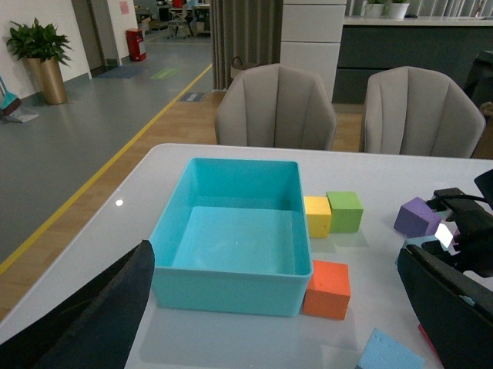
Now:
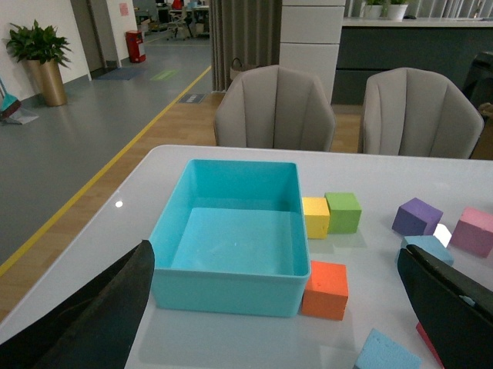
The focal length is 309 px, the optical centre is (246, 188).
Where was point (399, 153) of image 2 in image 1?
[400, 152]
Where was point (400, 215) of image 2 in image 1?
[402, 215]
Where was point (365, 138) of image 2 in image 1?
[366, 137]
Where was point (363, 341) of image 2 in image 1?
[364, 341]
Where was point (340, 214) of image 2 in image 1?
[341, 213]
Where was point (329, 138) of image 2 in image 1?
[330, 137]
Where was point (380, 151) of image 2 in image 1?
[382, 150]
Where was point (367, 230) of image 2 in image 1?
[369, 229]
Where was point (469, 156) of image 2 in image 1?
[470, 155]
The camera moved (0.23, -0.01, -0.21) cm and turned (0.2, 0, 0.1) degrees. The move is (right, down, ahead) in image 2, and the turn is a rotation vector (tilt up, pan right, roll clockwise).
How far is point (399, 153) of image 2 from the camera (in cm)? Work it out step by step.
In image 1: (400, 152)
Lens distortion: small
Without the rotation = (400, 152) rotated by (-0.2, 0, -0.1) degrees = (400, 153)
Disparity in x = 400 − 399 = 1 px, too small to triangulate
Depth by eye ≈ 106.4 cm
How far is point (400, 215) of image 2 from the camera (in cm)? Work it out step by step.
In image 1: (402, 215)
Lens distortion: small
Without the rotation = (402, 215) rotated by (-0.2, 0, -0.1) degrees = (402, 216)
Disparity in x = 402 − 400 = 2 px, too small to triangulate
Depth by eye ≈ 60.0 cm
